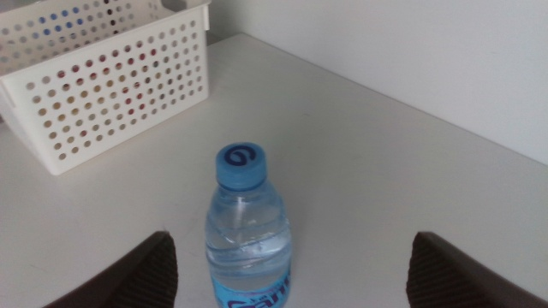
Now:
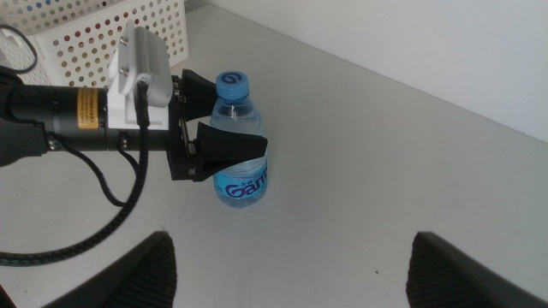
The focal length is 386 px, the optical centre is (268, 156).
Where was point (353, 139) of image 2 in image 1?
[418, 216]
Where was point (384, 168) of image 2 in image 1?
hidden
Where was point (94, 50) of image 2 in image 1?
[85, 94]
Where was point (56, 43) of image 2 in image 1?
[31, 85]
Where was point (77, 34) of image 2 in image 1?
[61, 73]
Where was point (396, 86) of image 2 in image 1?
[472, 139]
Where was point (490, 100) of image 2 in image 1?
out of view
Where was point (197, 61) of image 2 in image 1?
[219, 100]
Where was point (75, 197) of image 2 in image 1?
[37, 293]
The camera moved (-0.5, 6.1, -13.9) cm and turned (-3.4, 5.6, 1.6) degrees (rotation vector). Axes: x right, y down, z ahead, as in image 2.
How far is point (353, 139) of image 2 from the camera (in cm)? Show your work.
Match in image 1: (418, 216)
Lens distortion: small
Corrected for the turn = (418, 216) rotated by (3.4, -5.6, -1.6) degrees = (376, 188)
Parallax in y = 188 − 139 = 49 px
Pixels from centre = 188 − 156 = 32 px
Depth = (focal length × move down − pixels from centre × move ahead) / parallax = (386 × 6.1 − 32 × (-13.9)) / 49 = (2354.6 − (-444.8)) / 49 = 2799.4 / 49 = 57.1 cm
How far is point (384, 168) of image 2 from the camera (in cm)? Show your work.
Match in image 1: hidden, so can't triangulate
Depth ≈ 52.3 cm
